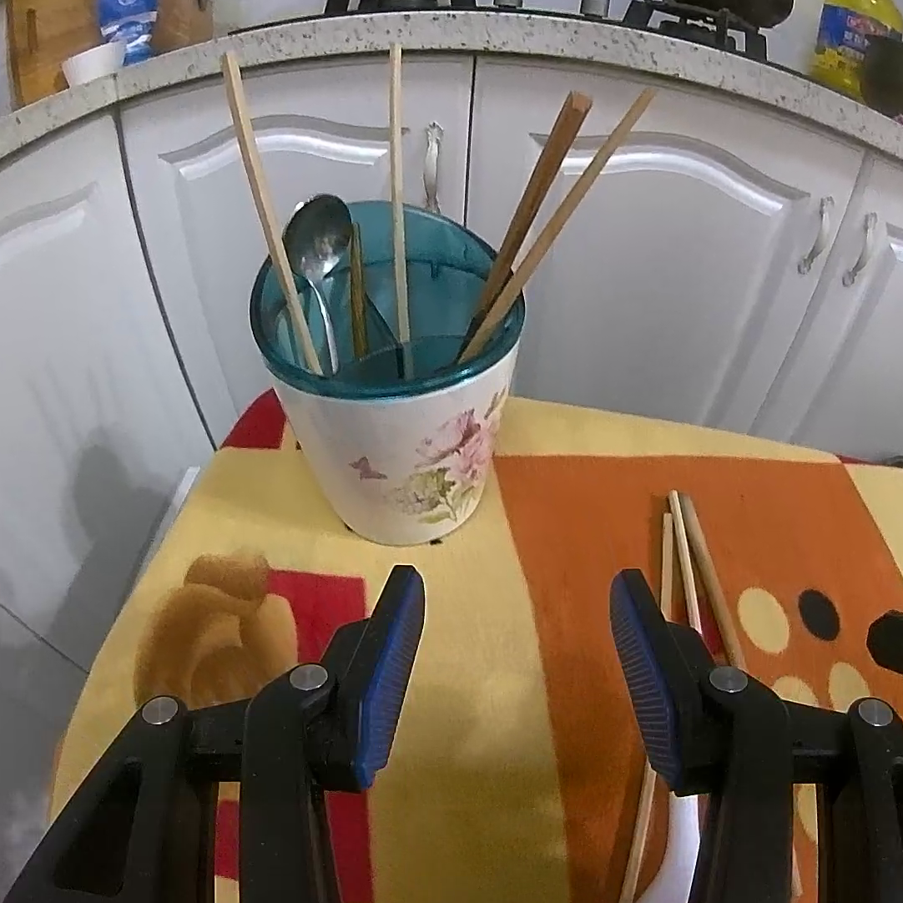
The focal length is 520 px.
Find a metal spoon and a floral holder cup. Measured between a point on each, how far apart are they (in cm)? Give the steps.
Metal spoon: pixel (315, 236), depth ≈ 21.3 cm
Floral holder cup: pixel (398, 432), depth ≈ 19.3 cm
Gap in the image plane ≈ 10.7 cm
Depth gap = 21.3 - 19.3 = 2.0 cm
Total distance = √(gap in the image plane² + depth gap²) = √(10.7² + 2.0²) = 10.9 cm
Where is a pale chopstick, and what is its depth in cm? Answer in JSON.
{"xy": [236, 97], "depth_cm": 15.5}
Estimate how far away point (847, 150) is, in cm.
40.7
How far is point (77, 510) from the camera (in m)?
0.46
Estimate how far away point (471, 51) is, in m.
0.38
